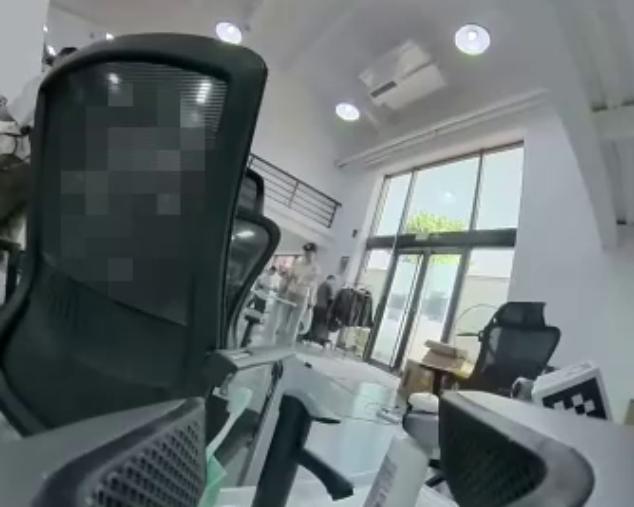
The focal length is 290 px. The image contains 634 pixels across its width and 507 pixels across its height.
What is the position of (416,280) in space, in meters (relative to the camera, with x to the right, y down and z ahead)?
(1.809, 0.482, 5.017)

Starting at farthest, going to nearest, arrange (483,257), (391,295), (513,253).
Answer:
(391,295)
(483,257)
(513,253)

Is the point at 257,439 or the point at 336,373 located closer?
the point at 257,439

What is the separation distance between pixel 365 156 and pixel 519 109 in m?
3.42

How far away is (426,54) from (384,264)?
3.96 m

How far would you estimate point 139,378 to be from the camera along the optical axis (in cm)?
33.7

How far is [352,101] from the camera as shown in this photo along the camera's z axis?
5.73 meters

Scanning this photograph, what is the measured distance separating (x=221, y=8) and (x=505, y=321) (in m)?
6.74

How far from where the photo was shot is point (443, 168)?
17.492ft

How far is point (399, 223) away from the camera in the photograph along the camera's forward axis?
226.87 inches

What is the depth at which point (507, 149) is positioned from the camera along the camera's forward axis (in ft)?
13.81

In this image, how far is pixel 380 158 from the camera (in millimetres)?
6294

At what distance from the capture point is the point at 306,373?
3.07 meters

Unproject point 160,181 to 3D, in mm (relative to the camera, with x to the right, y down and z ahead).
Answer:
(-180, -84, 304)

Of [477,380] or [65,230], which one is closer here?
[65,230]

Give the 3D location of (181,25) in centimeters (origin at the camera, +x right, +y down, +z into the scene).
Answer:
(-267.3, -446.3, 448.0)

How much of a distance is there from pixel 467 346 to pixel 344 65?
5.40 meters

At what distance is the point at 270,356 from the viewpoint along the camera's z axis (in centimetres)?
45.3

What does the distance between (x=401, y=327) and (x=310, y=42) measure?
5.61 meters

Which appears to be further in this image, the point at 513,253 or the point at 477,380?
the point at 513,253

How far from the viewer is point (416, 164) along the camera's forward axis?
5.76 metres

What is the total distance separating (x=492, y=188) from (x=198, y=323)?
202.69 inches

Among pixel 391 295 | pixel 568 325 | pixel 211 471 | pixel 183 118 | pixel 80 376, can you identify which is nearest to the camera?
pixel 211 471
